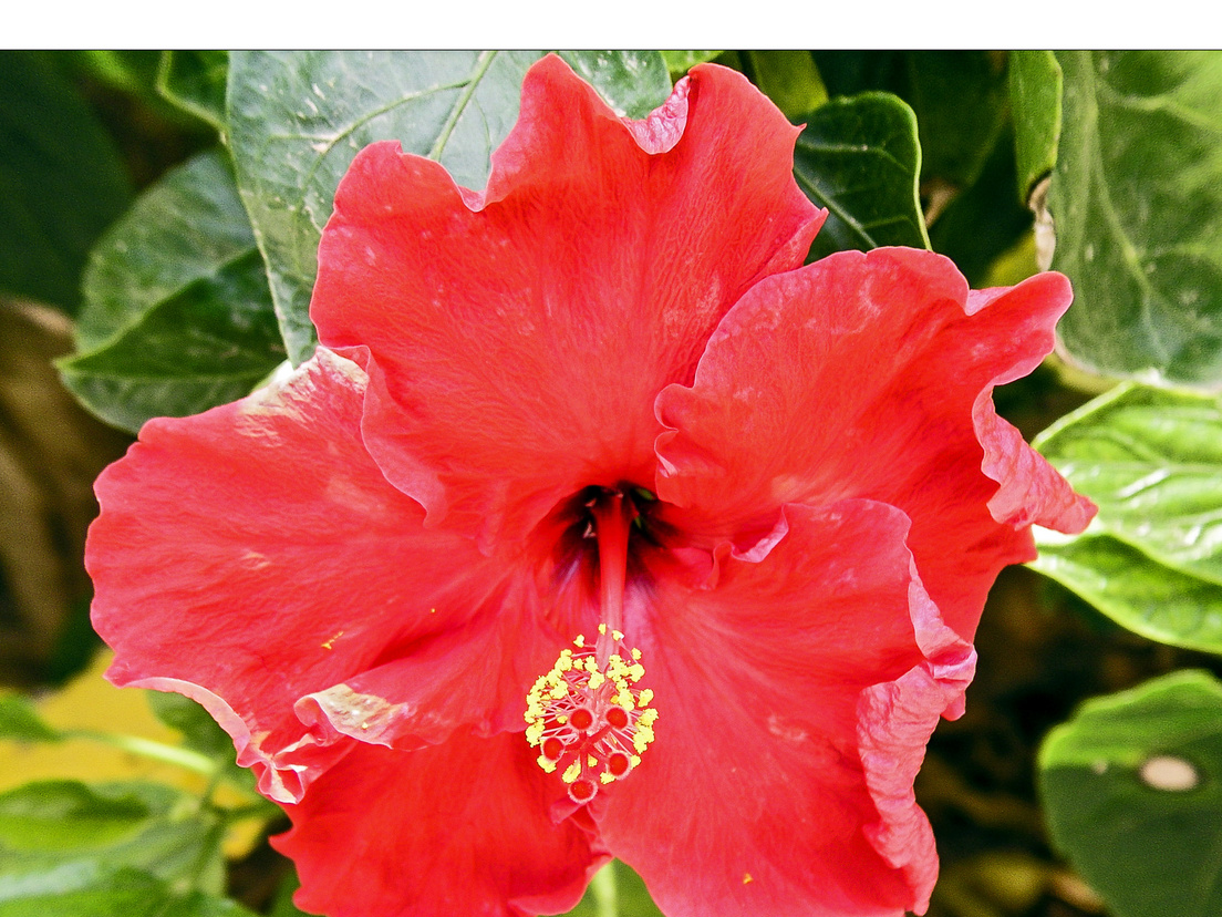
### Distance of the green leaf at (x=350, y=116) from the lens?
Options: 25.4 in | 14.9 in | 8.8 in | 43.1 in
8.8 in

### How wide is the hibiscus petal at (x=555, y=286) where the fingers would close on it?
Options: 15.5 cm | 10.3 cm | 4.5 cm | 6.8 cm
6.8 cm

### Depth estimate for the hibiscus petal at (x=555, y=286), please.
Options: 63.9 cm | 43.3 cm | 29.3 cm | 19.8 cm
19.8 cm

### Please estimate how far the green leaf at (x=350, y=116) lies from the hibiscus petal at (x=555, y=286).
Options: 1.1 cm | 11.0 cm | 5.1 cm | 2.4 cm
5.1 cm

